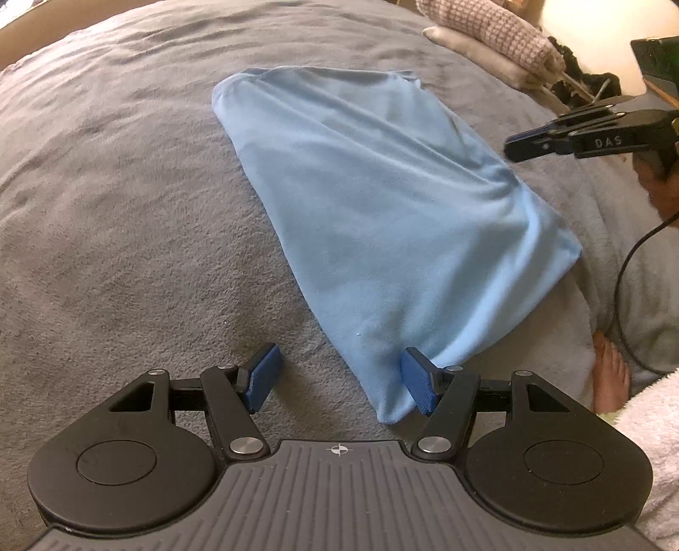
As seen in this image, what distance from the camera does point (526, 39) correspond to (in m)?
0.360

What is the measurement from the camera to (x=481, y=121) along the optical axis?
1.035 feet

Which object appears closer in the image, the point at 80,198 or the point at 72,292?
the point at 72,292

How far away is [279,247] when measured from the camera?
183mm

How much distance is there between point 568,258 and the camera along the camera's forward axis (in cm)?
21.2

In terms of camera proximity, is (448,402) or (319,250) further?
(319,250)

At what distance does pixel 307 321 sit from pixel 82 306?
5.27 inches

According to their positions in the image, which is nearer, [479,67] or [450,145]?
[450,145]

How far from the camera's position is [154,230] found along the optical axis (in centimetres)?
16.8

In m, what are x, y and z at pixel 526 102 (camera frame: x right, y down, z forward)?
(0.314, -0.296, 0.409)

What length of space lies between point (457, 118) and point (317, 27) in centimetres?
31.9

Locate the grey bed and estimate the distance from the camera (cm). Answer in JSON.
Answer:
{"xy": [106, 212], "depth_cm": 16.5}

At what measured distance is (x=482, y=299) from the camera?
0.175 meters

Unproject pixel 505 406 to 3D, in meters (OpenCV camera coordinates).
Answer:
(0.053, 0.043, 0.087)

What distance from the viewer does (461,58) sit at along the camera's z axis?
17.85 inches

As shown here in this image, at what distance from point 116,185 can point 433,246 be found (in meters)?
0.222

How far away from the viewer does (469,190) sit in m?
0.218

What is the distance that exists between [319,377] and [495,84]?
20.95 inches
